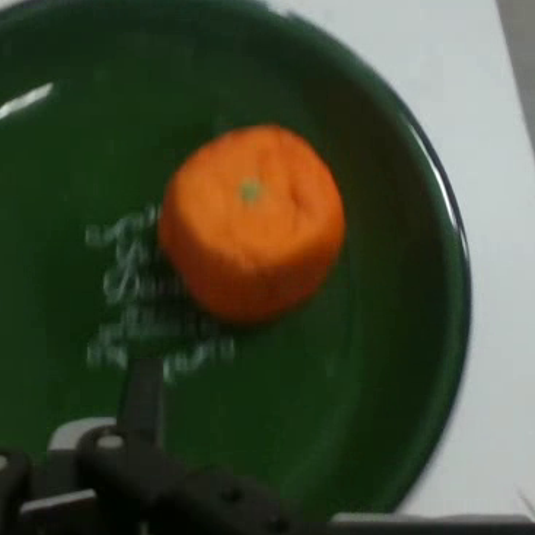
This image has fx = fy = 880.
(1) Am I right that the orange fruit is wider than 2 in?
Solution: yes
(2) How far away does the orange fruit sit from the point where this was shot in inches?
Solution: roughly 11.6 in
